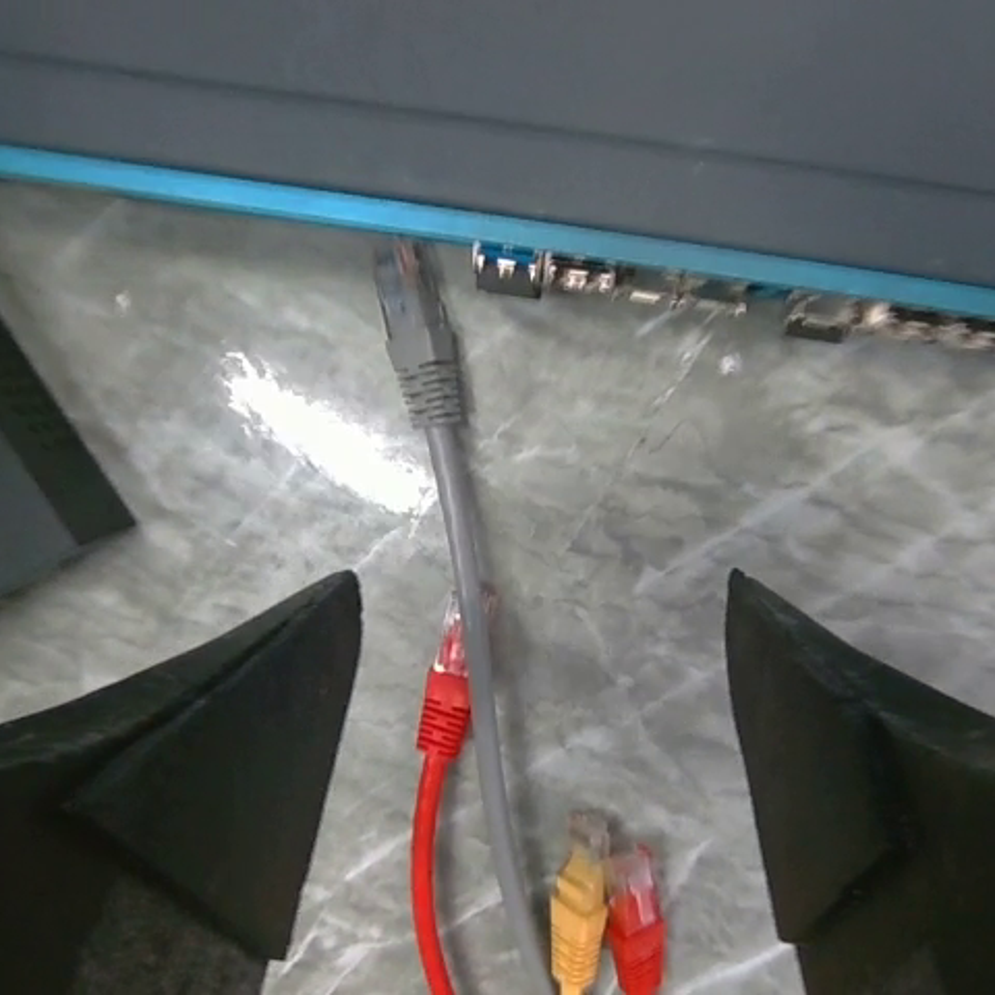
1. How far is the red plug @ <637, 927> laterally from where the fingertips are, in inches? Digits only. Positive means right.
0.9
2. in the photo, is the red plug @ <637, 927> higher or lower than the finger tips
lower
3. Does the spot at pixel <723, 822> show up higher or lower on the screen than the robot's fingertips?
lower
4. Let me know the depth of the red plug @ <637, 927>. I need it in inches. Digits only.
8.3
